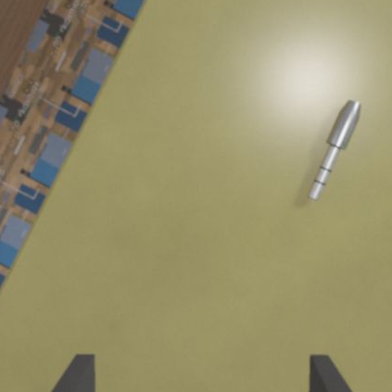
Q1. The surface at x=19, y=97 or the plug at pixel x=337, y=143, farther from camera?
A1. The surface at x=19, y=97 is further away.

Q2. At what distance from the camera does the surface at x=194, y=64 appear (cm)?
A2. It's about 28.0 centimeters away.

Q3. If you stretched a string from the surface at x=261, y=288 straight to the plug at pixel x=337, y=143, how long would it be (cm)?
A3. 8.7 centimeters or so.

Q4. The surface at x=308, y=83 is how far from the camera (cm)?
A4. 27.9 centimeters or so.

Q5. From this vantage point, how far off is the surface at x=294, y=271 (cm)?
A5. 28.9 centimeters.

Q6. Give the depth of the surface at x=380, y=388 relative to the camera. Answer in cm.
A6. That's 29.4 centimeters.

